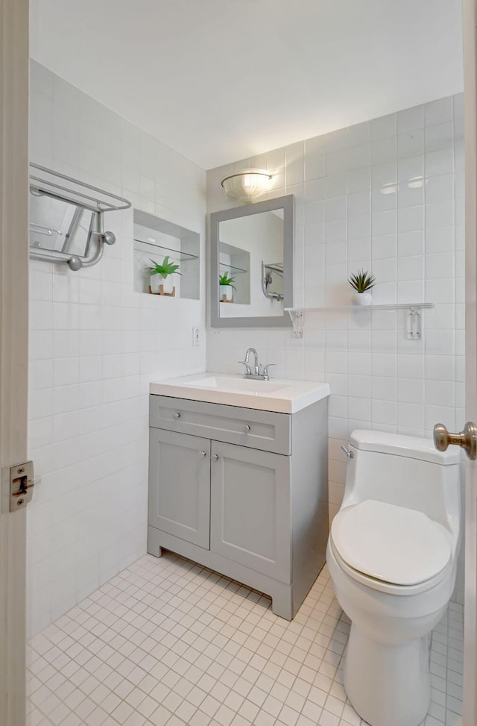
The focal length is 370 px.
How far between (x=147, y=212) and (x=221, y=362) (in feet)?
3.17

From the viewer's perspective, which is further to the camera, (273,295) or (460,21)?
(273,295)

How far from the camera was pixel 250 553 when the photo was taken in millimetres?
1624

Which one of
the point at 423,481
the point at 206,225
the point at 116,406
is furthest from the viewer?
the point at 206,225

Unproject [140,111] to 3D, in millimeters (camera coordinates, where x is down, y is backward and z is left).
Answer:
(-1195, -1737, 466)

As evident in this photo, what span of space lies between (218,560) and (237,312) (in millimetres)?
1359

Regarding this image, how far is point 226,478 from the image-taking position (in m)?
1.69

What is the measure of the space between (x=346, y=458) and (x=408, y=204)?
1266 mm

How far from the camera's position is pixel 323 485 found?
188cm

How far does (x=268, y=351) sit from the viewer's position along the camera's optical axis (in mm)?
2150

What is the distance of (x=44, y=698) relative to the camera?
1.19 m

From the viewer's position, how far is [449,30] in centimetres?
127

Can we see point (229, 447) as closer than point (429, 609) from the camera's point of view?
No

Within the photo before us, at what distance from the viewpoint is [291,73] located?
4.90ft

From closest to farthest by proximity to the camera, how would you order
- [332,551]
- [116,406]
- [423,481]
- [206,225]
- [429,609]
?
[429,609]
[332,551]
[423,481]
[116,406]
[206,225]

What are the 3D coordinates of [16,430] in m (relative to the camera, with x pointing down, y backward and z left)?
(0.10, -0.56, 0.34)

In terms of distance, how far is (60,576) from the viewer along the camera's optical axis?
1.55 metres

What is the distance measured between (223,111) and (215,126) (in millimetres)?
133

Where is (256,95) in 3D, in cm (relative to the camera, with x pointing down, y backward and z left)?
(-119, -163, -8)

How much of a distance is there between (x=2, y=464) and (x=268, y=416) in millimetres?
1106

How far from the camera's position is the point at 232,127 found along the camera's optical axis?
74.0 inches

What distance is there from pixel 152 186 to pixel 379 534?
6.36 ft

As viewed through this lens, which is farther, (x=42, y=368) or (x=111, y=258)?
(x=111, y=258)
